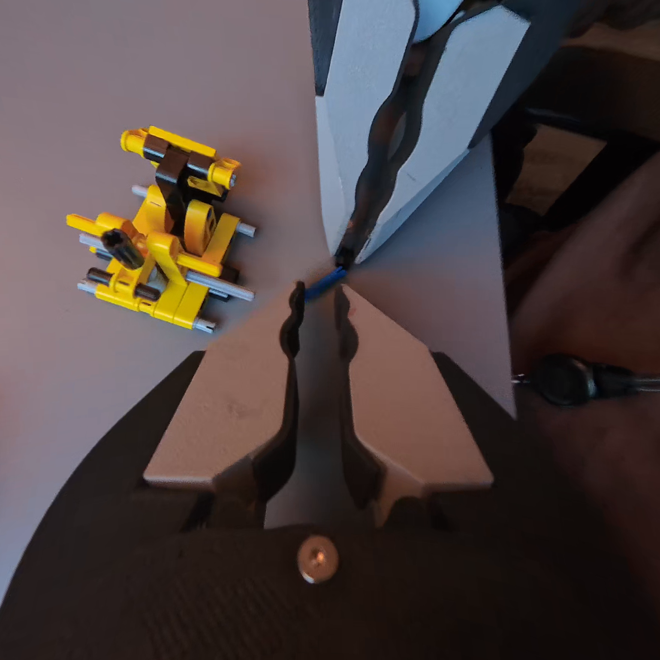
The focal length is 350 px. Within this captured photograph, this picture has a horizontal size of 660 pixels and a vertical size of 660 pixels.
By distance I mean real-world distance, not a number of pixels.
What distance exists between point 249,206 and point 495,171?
2.103 ft

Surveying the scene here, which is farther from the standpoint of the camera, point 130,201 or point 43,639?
point 130,201

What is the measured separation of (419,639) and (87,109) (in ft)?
0.731

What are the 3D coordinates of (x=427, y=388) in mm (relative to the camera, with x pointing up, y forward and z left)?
(-14, 85, -24)

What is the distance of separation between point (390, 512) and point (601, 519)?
0.192 m

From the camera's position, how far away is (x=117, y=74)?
0.165 meters

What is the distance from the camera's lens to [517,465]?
0.068m

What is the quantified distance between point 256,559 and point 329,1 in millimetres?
152

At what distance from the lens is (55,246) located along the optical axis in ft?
0.467

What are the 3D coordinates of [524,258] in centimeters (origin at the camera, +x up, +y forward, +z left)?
(5.9, 28.4, -15.9)

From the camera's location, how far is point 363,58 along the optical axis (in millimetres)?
117

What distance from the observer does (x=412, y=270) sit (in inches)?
6.79

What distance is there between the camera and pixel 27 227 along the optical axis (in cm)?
14.2

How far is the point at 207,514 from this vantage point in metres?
0.063

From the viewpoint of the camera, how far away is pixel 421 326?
0.167 metres

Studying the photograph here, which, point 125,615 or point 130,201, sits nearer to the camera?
point 125,615

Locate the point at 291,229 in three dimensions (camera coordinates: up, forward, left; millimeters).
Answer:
(49, 165, 19)

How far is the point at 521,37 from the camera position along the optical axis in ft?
0.382

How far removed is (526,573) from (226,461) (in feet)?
0.170

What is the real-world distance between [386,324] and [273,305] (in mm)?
38

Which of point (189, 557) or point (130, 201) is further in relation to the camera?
point (130, 201)
